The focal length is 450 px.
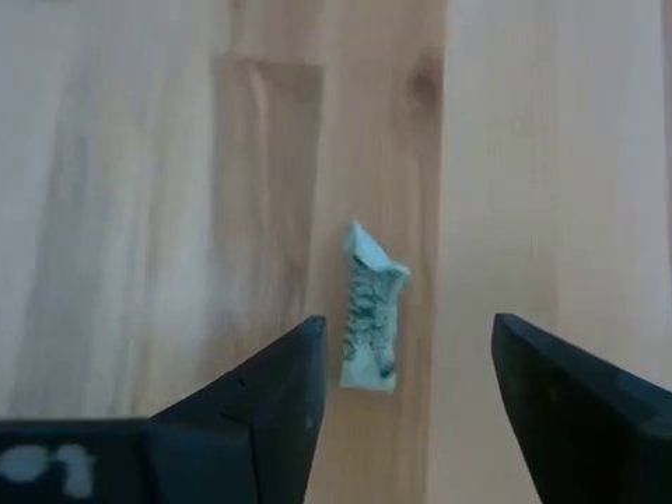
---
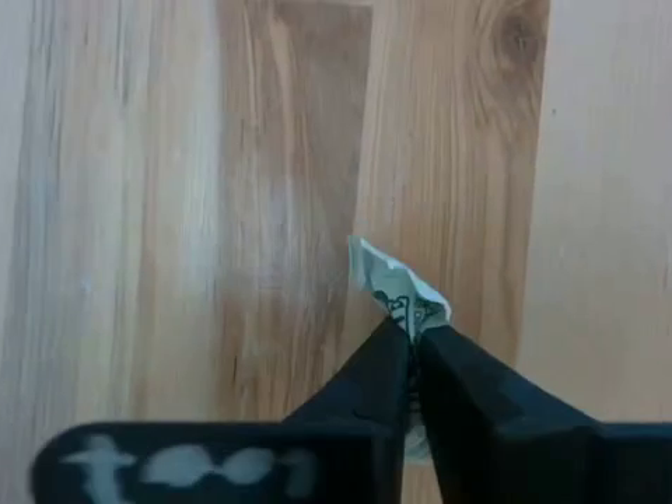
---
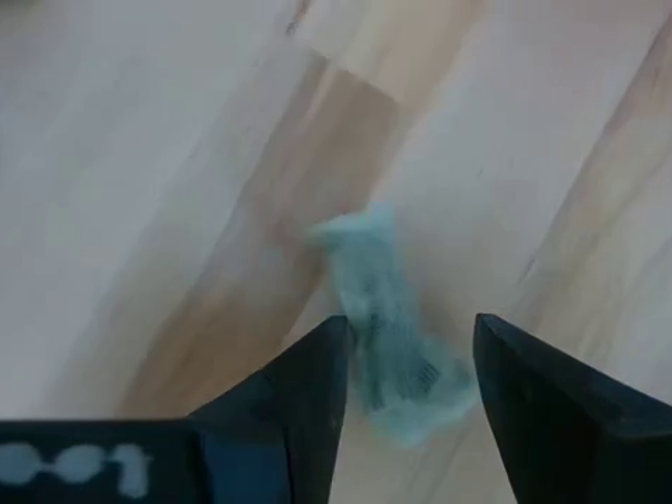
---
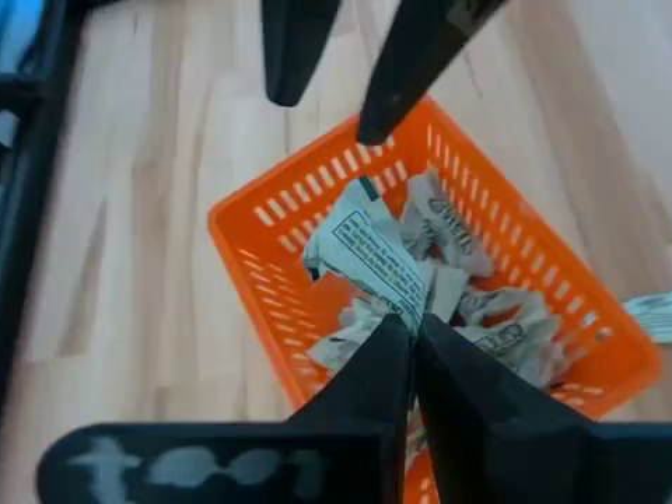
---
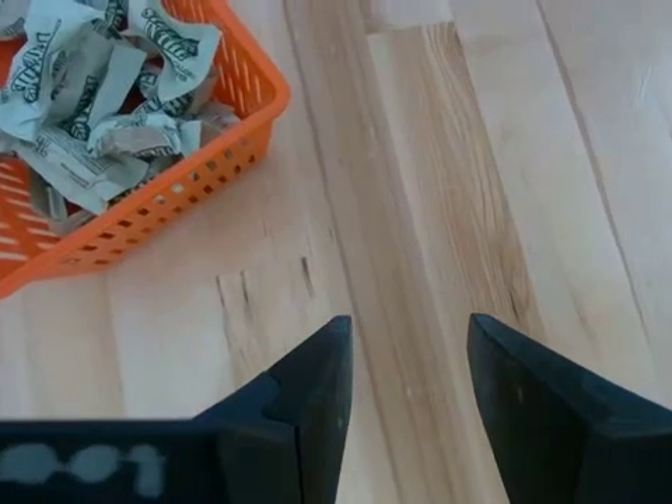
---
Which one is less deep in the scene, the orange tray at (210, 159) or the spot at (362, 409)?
The orange tray at (210, 159), it seems.

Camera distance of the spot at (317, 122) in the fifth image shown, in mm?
Close to 208 millimeters.

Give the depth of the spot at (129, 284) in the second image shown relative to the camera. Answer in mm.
119 millimeters from the camera.

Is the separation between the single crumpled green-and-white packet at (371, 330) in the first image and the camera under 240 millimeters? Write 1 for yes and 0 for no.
1

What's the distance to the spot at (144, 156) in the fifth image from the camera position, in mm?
Close to 180 millimeters.

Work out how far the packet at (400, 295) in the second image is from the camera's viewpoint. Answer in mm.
It's about 105 millimeters away.

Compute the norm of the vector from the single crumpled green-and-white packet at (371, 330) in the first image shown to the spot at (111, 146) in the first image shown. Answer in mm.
106 millimeters

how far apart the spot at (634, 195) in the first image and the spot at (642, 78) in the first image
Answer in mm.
Just about 48 millimeters.

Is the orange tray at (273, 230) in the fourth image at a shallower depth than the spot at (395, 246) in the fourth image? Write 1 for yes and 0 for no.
0

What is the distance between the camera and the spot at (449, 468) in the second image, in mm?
Looks like 76 millimeters.

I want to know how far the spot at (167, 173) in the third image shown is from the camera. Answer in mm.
The depth is 114 millimeters.

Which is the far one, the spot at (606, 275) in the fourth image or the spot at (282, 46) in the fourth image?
That would be the spot at (606, 275) in the fourth image.

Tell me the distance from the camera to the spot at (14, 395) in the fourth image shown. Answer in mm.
272 millimeters from the camera.

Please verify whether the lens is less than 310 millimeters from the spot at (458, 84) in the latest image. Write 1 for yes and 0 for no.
1

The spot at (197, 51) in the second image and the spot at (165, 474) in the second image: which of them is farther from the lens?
The spot at (197, 51) in the second image is further away.

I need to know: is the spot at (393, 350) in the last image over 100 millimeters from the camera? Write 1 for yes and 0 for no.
1

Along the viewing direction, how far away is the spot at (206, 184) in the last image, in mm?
The spot at (206, 184) in the last image sits about 179 millimeters away.

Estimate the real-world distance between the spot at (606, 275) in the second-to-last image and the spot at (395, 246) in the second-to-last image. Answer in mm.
They're about 151 millimeters apart.

